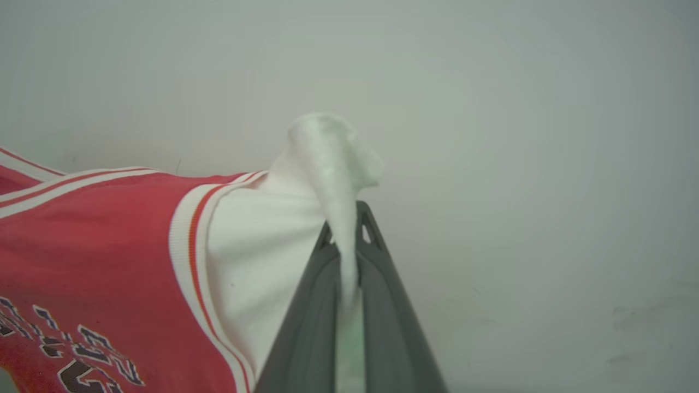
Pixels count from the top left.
Q: Is distance camera to the spot at pixel (557, 35) smaller than 51 cm?
A: yes
Q: Is distance camera to the spot at pixel (564, 330) smaller than 20 cm?
A: no
Q: Is distance camera to the spot at pixel (476, 87) smaller than 30 cm?
A: yes
Q: Is distance camera to the spot at pixel (290, 91) smaller than 60 cm?
A: yes
Q: Is distance camera to the spot at pixel (403, 70) smaller than 42 cm?
A: yes
Q: Is distance camera to the spot at pixel (430, 102) smaller than 60 cm?
A: yes
Q: If you stretched a string from the spot at pixel (403, 70) straight to the spot at pixel (476, 87), how long would it be (centimeters)? No need to be exact.
A: 7 cm or so.
Q: How far away does the spot at pixel (172, 154) sit from the point where this was shot (centimeters)? No need to be exact.
A: Maybe 29 cm.
